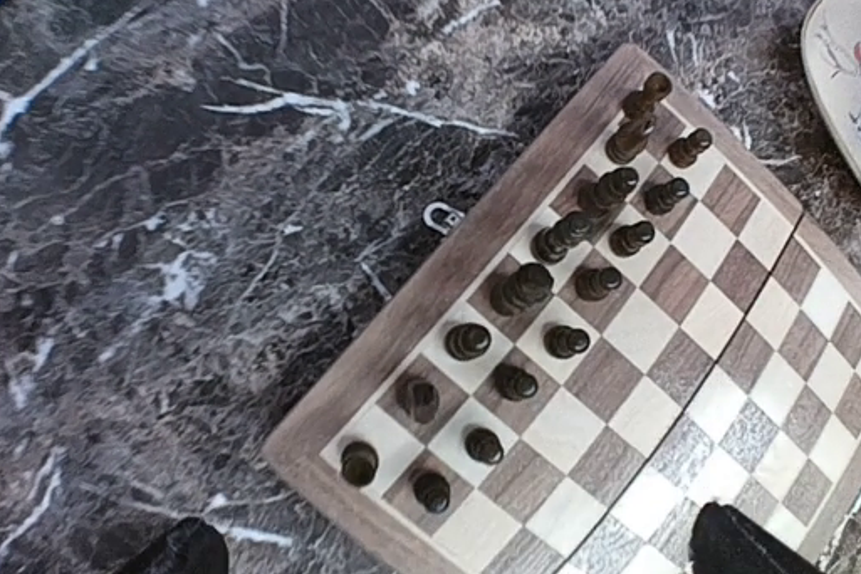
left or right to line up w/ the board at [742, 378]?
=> right
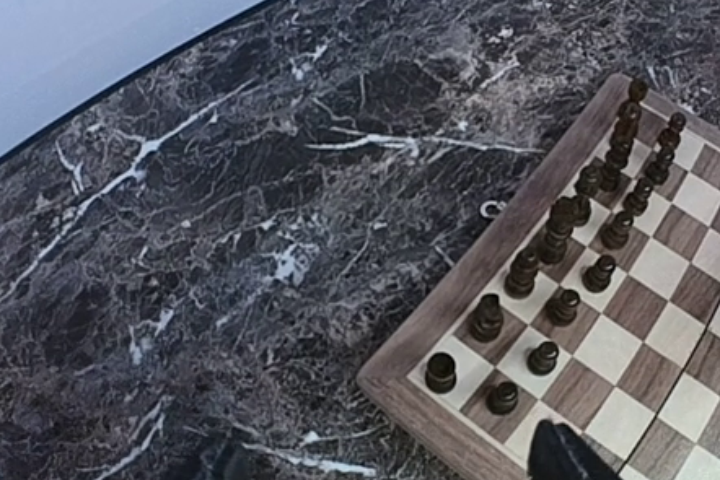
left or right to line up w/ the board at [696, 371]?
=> right
